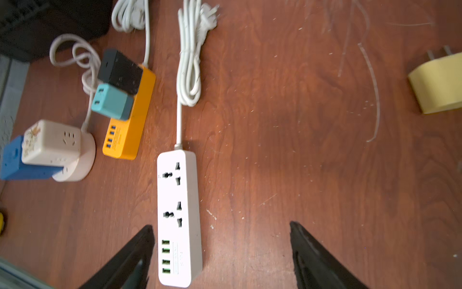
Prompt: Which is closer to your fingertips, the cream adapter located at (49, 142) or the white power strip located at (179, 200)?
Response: the white power strip

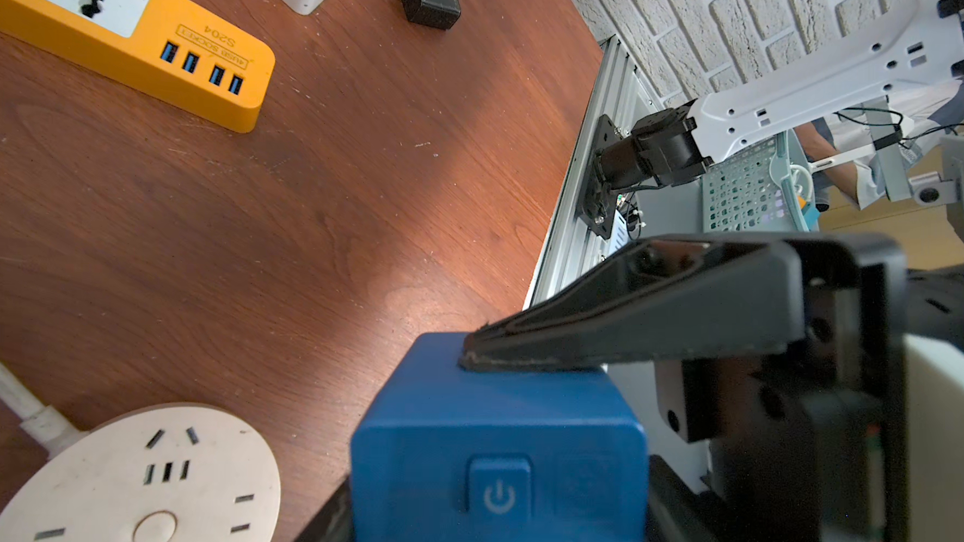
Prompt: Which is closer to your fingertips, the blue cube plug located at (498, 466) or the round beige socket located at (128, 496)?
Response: the blue cube plug

